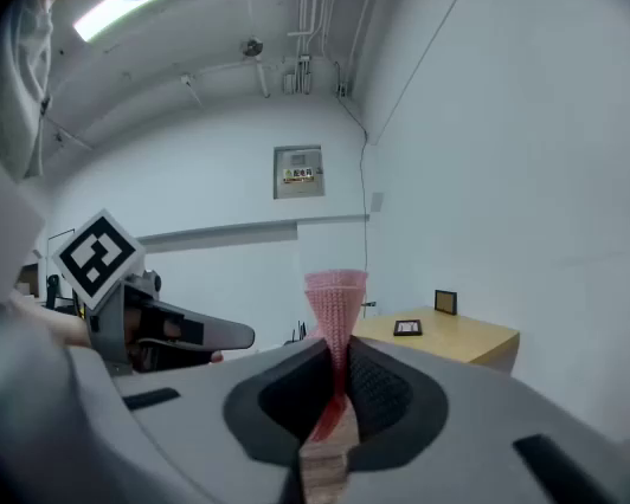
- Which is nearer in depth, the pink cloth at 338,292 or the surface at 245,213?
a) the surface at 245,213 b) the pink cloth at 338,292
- b) the pink cloth at 338,292
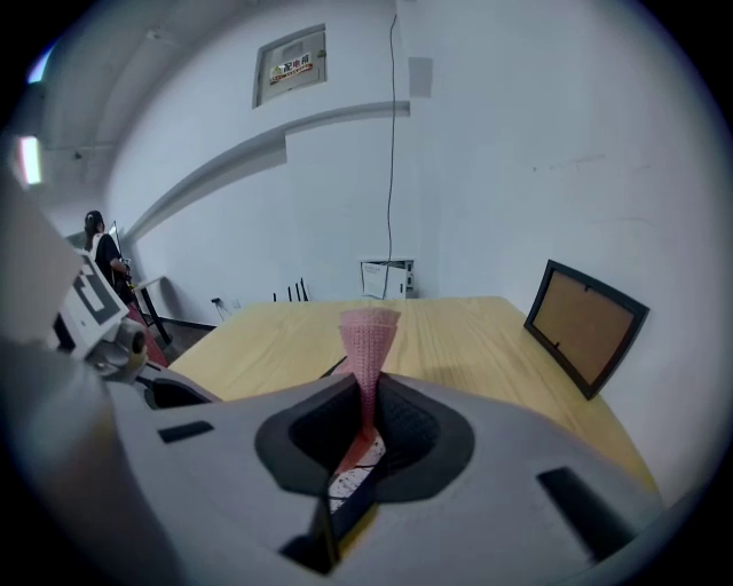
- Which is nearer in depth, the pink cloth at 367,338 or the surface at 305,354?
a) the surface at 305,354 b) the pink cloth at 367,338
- b) the pink cloth at 367,338
